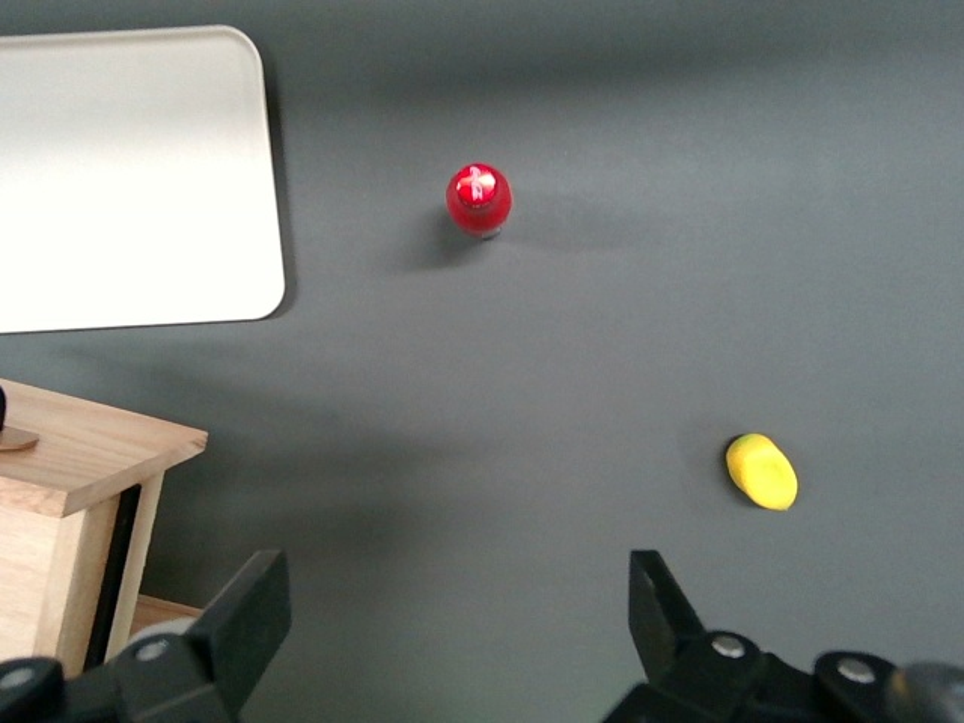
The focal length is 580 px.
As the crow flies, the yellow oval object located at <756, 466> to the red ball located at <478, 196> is 0.390 metres.
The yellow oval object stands 0.041 metres high.
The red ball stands 0.184 metres high.
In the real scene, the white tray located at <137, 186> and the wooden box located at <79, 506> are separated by 0.367 metres, point to point.
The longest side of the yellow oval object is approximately 0.082 metres.
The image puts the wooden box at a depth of 0.321 metres.
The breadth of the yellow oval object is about 0.055 metres.
